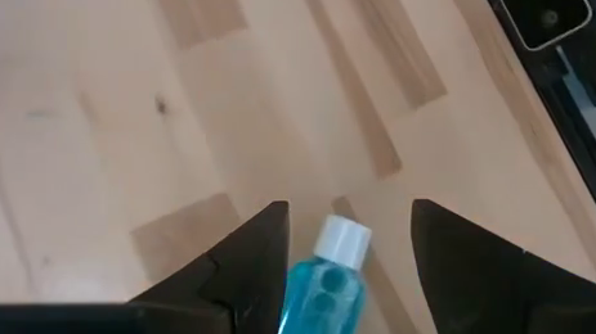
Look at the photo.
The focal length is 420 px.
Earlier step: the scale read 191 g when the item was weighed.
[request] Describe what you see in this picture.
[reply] A bottle of clear blue liquid with a white cap lies between two black gripper fingers over a light wooden surface, with part of a black object in the top right corner.
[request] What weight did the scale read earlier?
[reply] The scale read 191 g.
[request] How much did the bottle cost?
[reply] Can't tell from the photo.
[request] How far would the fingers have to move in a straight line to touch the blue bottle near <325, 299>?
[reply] 8.0 cm.
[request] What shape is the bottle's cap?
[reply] The cap is shaped like a short cylinder.
